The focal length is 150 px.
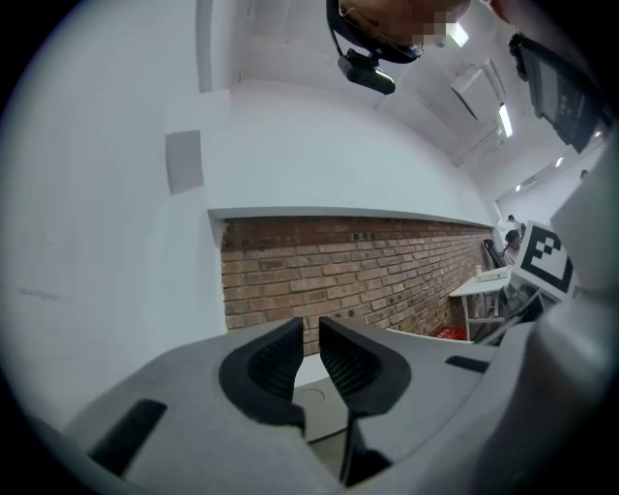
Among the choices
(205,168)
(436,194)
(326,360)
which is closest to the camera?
(326,360)

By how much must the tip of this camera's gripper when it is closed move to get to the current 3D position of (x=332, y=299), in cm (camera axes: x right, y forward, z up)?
(10.4, 58.1, -20.6)

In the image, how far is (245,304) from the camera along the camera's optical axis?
0.577 meters

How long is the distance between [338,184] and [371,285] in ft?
1.944

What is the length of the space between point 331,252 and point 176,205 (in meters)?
0.731

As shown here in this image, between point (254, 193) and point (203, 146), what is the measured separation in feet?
1.380

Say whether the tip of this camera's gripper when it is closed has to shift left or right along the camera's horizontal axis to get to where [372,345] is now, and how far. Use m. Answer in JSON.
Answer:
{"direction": "right", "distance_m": 0.019}

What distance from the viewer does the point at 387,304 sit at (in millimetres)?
764

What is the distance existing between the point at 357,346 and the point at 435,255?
1470 mm

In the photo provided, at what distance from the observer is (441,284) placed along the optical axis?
96.0cm

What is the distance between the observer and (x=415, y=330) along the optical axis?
76.1cm

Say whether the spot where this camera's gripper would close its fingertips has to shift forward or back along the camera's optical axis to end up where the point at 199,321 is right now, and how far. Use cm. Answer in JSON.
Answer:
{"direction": "forward", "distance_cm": 23.9}

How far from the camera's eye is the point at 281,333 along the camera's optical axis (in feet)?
0.270

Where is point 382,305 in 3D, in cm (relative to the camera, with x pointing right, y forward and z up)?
(42.0, 75.4, -33.5)

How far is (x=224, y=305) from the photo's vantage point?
21.63 inches

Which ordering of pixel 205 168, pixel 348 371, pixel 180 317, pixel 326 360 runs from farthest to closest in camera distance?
pixel 205 168, pixel 180 317, pixel 326 360, pixel 348 371

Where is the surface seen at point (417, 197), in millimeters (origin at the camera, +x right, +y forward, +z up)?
(845, 958, 387)

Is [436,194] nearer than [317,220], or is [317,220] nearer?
[317,220]

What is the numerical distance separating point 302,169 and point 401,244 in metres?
0.840

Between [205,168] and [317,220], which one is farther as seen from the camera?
[317,220]

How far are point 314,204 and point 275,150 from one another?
38.2 centimetres

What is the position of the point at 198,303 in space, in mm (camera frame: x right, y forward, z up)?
(-341, 370, -174)

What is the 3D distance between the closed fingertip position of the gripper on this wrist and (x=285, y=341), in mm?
37

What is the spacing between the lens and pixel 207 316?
0.405 metres

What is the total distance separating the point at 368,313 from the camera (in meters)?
0.714

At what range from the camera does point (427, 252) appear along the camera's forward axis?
101.6 cm

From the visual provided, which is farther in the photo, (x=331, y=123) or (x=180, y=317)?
(x=331, y=123)
